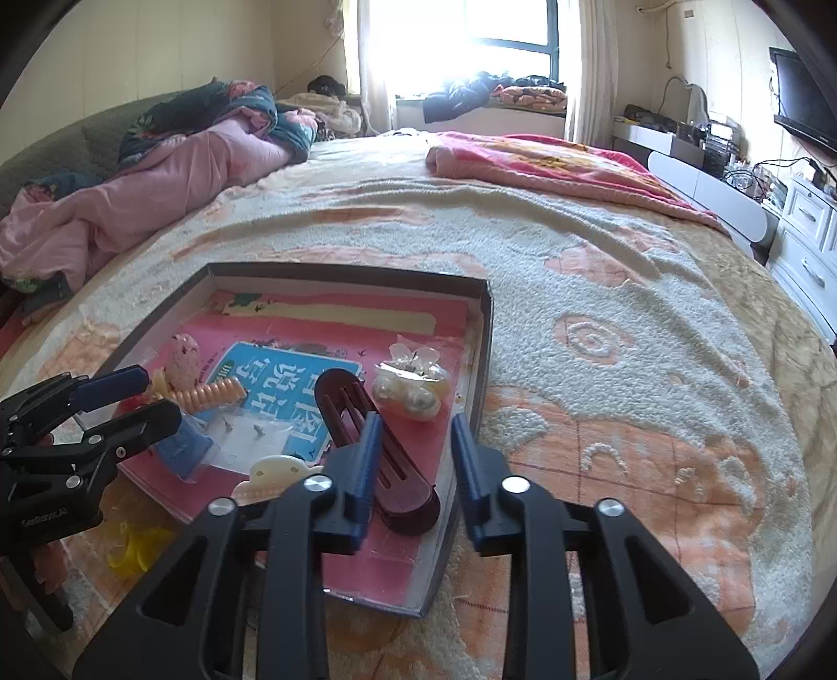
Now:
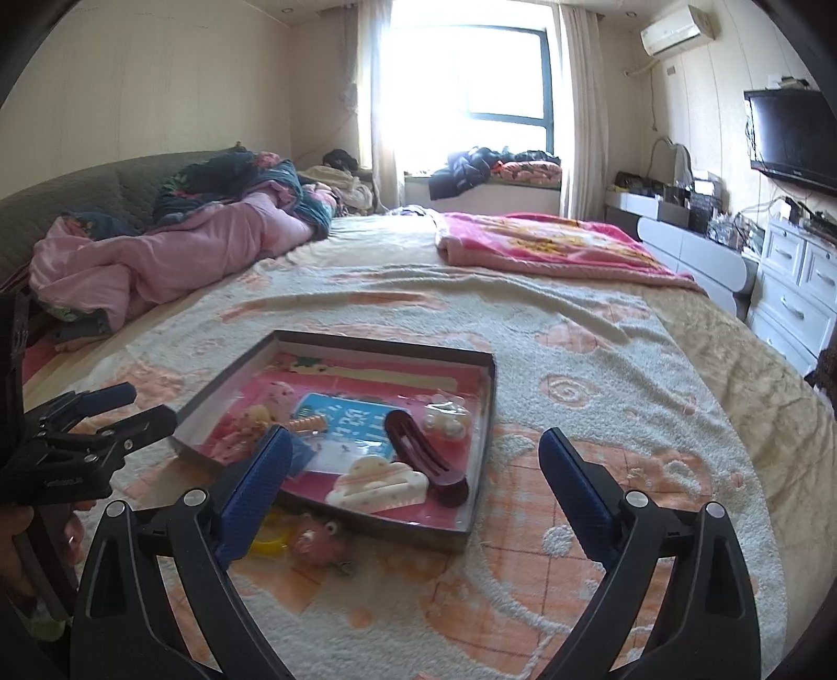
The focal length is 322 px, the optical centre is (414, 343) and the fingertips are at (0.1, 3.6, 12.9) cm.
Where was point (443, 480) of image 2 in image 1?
[394, 502]
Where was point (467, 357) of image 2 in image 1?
[452, 285]
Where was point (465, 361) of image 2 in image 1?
[449, 290]
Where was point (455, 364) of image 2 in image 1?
[435, 295]
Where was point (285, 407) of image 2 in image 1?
[187, 370]
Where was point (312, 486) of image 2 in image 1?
[206, 491]
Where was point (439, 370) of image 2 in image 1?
[412, 303]
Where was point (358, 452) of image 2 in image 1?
[274, 439]
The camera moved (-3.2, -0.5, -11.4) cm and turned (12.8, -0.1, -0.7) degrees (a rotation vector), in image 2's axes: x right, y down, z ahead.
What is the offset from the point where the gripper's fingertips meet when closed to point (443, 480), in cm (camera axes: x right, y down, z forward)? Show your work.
In image 1: (394, 502)
Lens distortion: small
Corrected for the turn = (394, 502) rotated by (-12.8, 0.1, 0.7) degrees = (389, 604)
Disparity in y = 604 - 480 = 124 px
Pixels from centre = 604 - 343 = 261 px
Depth = (focal length * move down - pixels from centre * move ahead) / disparity = (322 * (-0.5) - 261 * (-11.4)) / 124 = (-161 - (-2975.4)) / 124 = 2814.4 / 124 = 22.7 cm
Right of the camera: about 2.2 cm
Down from the camera: about 10.4 cm
Offset = (right, down, depth) - fingertips = (2.2, 10.4, 22.7) - (0.1, 3.6, 12.9) = (2.1, 6.8, 9.8) cm
Would the fingertips close on that exact spot? no
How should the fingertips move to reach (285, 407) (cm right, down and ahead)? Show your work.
In image 1: (187, 370)
Lens distortion: too large to triangulate
Estimated depth: about 28.3 cm
Right of the camera: about -12.2 cm
Down from the camera: about 6.0 cm
Offset = (right, down, depth) - fingertips = (-12.2, 6.0, 28.3) - (0.1, 3.6, 12.9) = (-12.3, 2.4, 15.4) cm
Would the fingertips close on that exact spot? no
